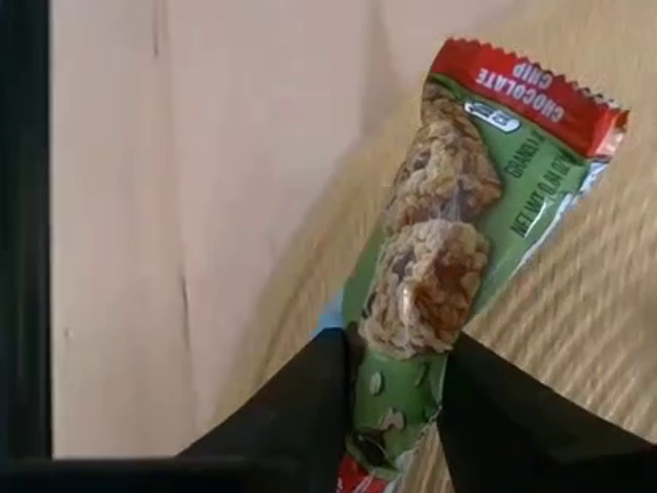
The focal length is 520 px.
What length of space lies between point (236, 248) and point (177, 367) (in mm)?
40

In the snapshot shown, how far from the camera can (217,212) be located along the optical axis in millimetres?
161

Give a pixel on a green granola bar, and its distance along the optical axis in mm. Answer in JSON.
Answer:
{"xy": [460, 243], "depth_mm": 85}

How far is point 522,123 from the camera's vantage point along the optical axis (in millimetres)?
83

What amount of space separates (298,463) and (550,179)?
5.7 cm

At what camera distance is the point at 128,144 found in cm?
18.1

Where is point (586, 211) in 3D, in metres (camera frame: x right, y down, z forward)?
(0.064, -0.009, 0.127)

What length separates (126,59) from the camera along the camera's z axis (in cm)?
19.0

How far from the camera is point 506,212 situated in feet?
0.272

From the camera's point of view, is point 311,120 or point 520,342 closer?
point 520,342

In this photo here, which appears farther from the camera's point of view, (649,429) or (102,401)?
(102,401)

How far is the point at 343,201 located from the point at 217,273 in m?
0.044

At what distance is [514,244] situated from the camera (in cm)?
8.3

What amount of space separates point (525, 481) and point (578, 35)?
12.2cm

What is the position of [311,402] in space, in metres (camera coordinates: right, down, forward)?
(-0.002, 0.021, 0.070)

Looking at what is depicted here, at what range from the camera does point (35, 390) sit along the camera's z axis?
0.170 metres

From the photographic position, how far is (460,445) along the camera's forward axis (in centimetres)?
8.3

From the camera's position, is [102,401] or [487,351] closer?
[487,351]
